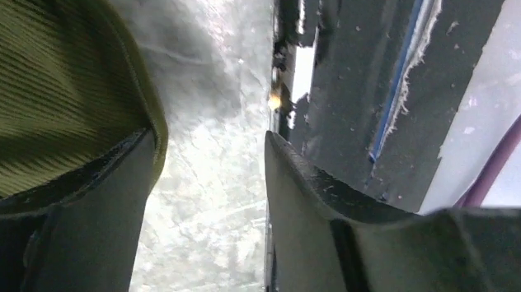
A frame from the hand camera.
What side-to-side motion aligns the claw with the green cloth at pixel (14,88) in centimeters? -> left 6.3
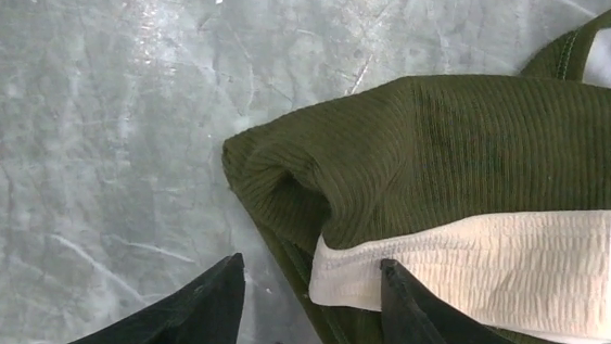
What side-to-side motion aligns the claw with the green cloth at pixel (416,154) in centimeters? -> right 3.1
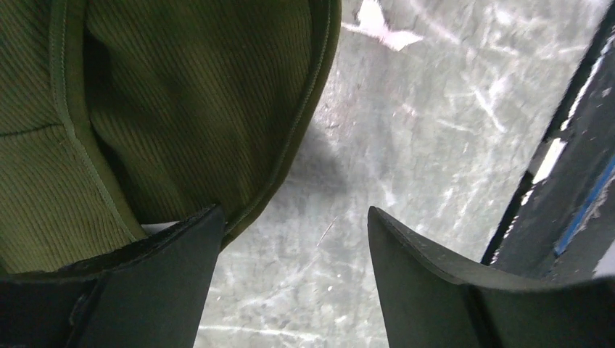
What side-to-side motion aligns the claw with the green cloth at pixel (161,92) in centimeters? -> left 4.9
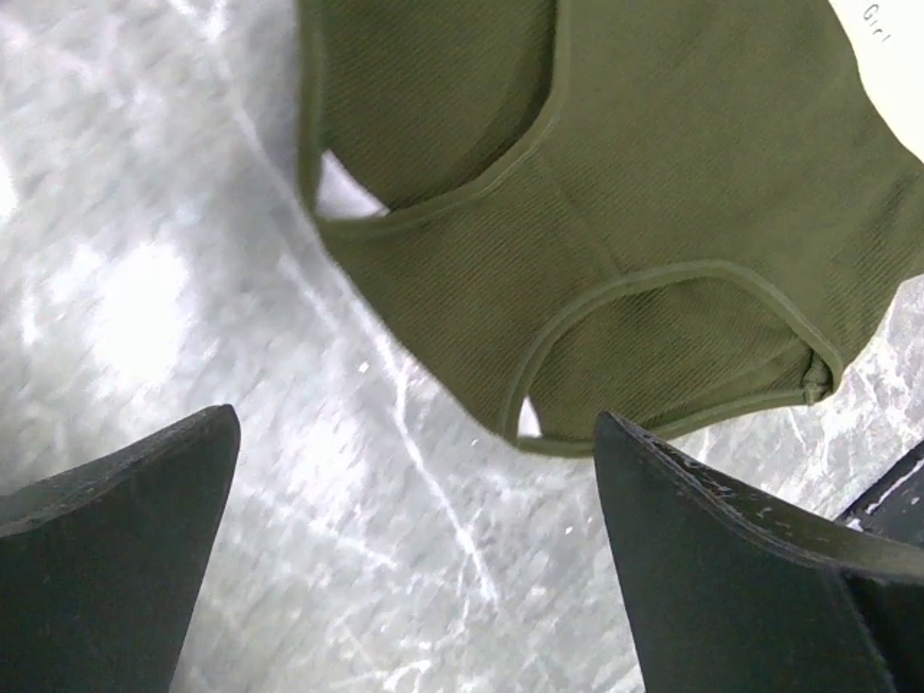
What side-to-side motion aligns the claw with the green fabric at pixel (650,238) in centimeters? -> right 8.9
